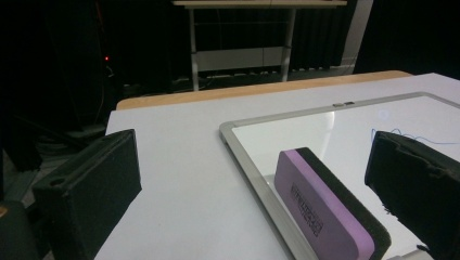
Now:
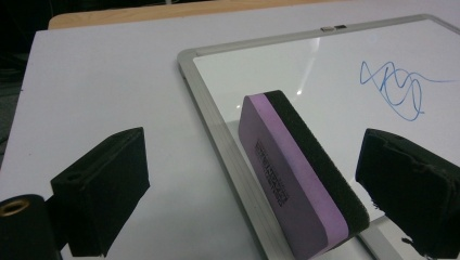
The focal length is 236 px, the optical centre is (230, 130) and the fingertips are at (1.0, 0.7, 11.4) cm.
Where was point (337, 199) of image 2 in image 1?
[362, 221]
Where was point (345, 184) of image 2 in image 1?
[367, 211]
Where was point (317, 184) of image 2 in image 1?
[344, 210]
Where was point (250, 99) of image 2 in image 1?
[284, 153]
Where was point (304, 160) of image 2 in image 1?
[331, 194]
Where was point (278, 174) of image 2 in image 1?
[312, 208]
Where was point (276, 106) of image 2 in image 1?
[305, 157]
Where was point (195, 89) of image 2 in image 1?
[236, 151]
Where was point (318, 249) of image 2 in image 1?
out of view
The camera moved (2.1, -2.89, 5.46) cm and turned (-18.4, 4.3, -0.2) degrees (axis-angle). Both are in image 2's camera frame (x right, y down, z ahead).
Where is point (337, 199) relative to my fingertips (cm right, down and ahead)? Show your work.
Same point in image 1: (362, 221)
Lens distortion: small
Corrected for the turn = (362, 221) rotated by (18.4, -4.3, 0.2) degrees = (332, 140)
Shift in y = 140 - 199 = -59 px
Pixels from centre = 140 - 130 = 10 px
Depth = (focal length * move down - pixels from centre * move ahead) / shift = (236 * (-2.89) - 10 * 5.46) / (-59) = (-682.04 - 54.6) / (-59) = -736.64 / (-59) = 12.5 cm
Right of the camera = (x - centre x) * depth / focal length = (337 - 230) * 12.5 / 236 = 5.7 cm
Down from the camera = (y - centre y) * depth / focal length = (199 - 130) * 12.5 / 236 = 3.7 cm
Offset = (right, down, depth) - fingertips = (5.7, 3.7, 12.5) - (1.0, 0.7, 11.4) = (4.7, 3.0, 1.1) cm
Between the fingers? no
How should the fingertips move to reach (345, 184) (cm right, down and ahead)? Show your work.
Same point in image 1: (367, 211)
Lens distortion: small
Corrected for the turn = (367, 211) rotated by (18.4, -4.3, 0.2) degrees = (338, 131)
Shift in y = 131 - 184 = -53 px
Pixels from centre = 131 - 130 = 1 px
Depth = (focal length * move down - pixels from centre * move ahead) / shift = (236 * (-2.89) - 1 * 5.46) / (-53) = (-682.04 - 5.46) / (-53) = -687.5 / (-53) = 13.0 cm
Right of the camera = (x - centre x) * depth / focal length = (345 - 230) * 13.0 / 236 = 6.3 cm
Down from the camera = (y - centre y) * depth / focal length = (184 - 130) * 13.0 / 236 = 3.0 cm
Offset = (right, down, depth) - fingertips = (6.3, 3.0, 13.0) - (1.0, 0.7, 11.4) = (5.3, 2.3, 1.6) cm
Between the fingers? no
